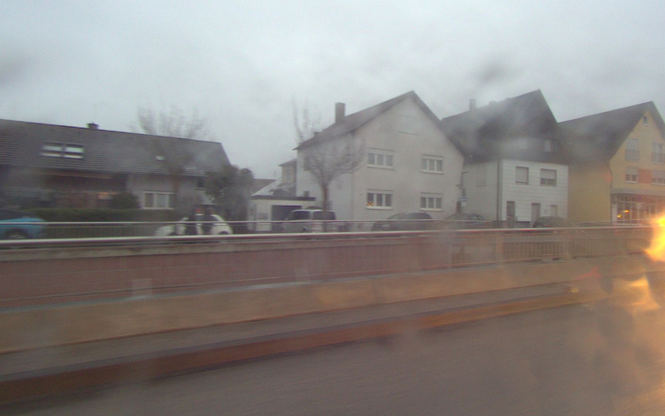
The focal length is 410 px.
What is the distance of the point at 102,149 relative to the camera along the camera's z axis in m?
31.5

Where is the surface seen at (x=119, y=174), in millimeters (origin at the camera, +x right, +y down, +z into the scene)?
(-16282, -2488, 32122)

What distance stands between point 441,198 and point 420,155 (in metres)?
3.60

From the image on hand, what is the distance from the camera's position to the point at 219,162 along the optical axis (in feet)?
101

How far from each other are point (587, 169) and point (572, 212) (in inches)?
175

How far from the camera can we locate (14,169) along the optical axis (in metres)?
27.5

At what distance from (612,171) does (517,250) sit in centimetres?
4031

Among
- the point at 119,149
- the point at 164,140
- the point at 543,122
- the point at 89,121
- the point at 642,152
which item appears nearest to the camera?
the point at 164,140

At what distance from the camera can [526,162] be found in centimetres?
3746

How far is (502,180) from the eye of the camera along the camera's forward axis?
36230 millimetres

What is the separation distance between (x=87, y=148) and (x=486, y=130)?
3380cm

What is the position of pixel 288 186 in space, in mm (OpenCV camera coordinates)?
(-4036, -1873, 38150)

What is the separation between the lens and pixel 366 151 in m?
29.0

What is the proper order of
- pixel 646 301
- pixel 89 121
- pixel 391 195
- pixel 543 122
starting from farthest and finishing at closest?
pixel 543 122
pixel 89 121
pixel 391 195
pixel 646 301

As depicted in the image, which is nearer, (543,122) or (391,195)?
(391,195)

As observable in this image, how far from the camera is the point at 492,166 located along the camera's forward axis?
3683cm

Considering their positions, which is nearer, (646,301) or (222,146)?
(646,301)

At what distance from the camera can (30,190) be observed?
29.7m

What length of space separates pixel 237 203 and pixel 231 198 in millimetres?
475

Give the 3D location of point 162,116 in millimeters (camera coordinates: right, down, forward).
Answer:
(-5851, -3026, 14473)

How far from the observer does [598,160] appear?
4053cm

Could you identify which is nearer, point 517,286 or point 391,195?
point 517,286

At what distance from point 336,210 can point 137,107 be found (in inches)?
699
